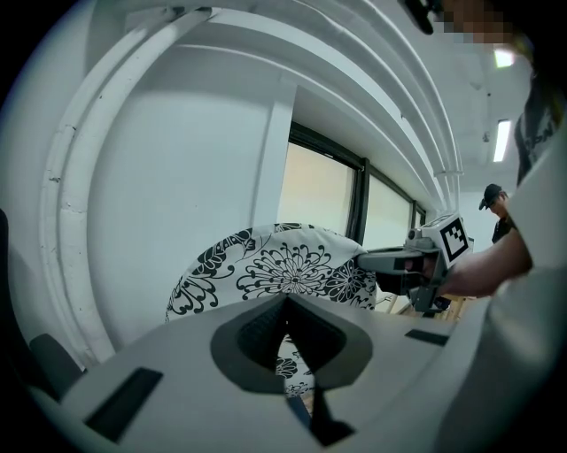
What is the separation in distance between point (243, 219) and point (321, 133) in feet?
3.09

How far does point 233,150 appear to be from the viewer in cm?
45.7

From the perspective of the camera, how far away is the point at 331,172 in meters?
1.07

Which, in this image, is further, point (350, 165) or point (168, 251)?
point (350, 165)

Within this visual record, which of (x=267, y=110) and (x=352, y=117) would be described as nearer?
(x=267, y=110)

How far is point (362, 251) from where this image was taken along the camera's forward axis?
8.36 inches

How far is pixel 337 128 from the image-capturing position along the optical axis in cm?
81.9

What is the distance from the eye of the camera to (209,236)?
451 millimetres

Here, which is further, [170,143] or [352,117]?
[352,117]

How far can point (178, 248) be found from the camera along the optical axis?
1.335 feet

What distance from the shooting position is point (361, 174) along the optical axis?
1126mm

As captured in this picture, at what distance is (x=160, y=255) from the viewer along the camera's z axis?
0.38m

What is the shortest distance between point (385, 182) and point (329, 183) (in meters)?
0.94

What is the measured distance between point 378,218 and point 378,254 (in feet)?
5.04

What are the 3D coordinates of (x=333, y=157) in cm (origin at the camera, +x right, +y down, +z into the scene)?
(40.3, -56.7, 98.0)

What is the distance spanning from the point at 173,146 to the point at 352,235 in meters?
1.36

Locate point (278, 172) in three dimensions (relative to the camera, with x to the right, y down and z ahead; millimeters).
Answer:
(-22, -218, 520)

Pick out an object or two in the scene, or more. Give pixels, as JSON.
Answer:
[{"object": "cushion", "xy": [284, 263]}]
